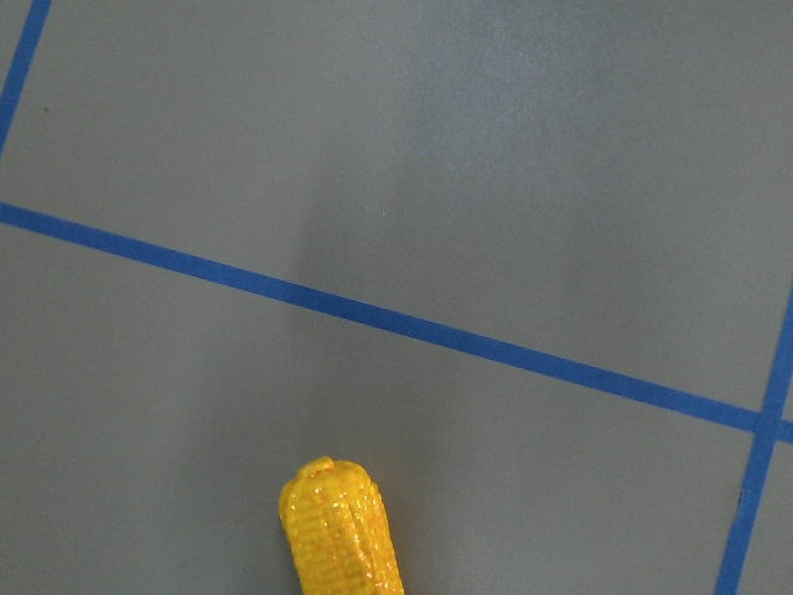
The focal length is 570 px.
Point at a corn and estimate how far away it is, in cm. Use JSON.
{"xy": [331, 511], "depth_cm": 23.1}
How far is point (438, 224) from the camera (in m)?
0.278
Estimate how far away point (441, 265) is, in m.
0.277
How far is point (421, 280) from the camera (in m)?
0.277
